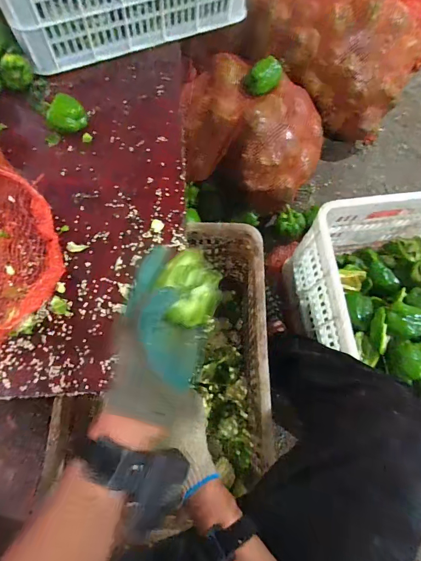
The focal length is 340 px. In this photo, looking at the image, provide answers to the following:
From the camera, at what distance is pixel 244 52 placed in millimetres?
894

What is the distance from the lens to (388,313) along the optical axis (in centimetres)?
64.7

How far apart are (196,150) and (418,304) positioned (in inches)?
23.79

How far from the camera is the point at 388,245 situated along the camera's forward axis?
0.820 metres

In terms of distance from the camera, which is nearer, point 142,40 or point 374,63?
point 142,40

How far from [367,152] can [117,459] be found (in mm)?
1060

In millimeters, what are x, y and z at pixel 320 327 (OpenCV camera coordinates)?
(218, 93, 683)

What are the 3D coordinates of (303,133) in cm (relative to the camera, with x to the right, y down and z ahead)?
(22.6, -35.7, 83.7)

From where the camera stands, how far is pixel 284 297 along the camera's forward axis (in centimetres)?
84.3

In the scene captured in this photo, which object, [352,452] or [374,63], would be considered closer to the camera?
[352,452]

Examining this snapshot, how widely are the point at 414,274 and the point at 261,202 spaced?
441 mm

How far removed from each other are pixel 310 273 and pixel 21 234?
0.545 meters

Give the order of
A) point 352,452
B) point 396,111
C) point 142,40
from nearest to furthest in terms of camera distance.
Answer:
point 352,452 < point 142,40 < point 396,111

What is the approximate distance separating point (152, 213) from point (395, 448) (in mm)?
481

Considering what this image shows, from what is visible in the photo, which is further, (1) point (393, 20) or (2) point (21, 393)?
(1) point (393, 20)

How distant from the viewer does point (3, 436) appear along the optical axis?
0.791 metres

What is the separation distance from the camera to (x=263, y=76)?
2.690ft

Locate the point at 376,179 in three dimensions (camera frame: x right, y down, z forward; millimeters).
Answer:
(486, -297, 1009)

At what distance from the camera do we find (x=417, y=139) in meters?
1.066

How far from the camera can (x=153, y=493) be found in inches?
12.14

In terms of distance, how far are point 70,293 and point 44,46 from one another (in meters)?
0.505

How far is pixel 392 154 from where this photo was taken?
1035mm

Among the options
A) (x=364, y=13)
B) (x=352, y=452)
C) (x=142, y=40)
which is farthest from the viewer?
(x=364, y=13)
